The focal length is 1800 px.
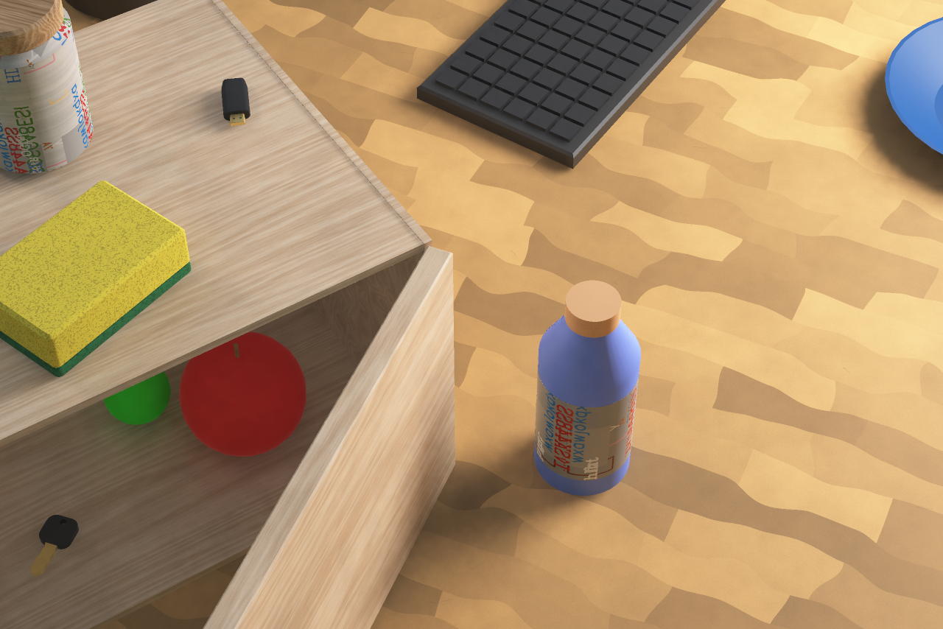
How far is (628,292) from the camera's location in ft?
3.808

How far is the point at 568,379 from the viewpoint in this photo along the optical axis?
98.3cm

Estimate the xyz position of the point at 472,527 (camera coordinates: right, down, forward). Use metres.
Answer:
(0.001, 0.123, 1.039)

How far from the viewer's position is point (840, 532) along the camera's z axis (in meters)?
1.037

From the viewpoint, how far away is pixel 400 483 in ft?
3.161

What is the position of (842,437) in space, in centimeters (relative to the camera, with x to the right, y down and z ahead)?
(22.3, 7.4, 108.3)

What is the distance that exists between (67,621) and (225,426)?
138mm

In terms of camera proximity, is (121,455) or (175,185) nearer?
(175,185)

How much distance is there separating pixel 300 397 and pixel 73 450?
0.472 ft

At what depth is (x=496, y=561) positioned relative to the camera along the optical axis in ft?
3.359

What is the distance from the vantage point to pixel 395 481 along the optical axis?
954 millimetres

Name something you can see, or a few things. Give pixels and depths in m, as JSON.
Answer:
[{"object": "plug", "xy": [235, 101], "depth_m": 0.996}, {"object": "key", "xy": [54, 540], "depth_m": 1.023}]

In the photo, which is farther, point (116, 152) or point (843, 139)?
point (843, 139)

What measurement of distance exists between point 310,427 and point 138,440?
10.2 cm

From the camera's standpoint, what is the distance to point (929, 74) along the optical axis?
4.225 feet

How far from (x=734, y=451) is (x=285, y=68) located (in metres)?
0.453

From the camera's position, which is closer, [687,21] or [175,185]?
[175,185]

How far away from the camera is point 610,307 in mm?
966
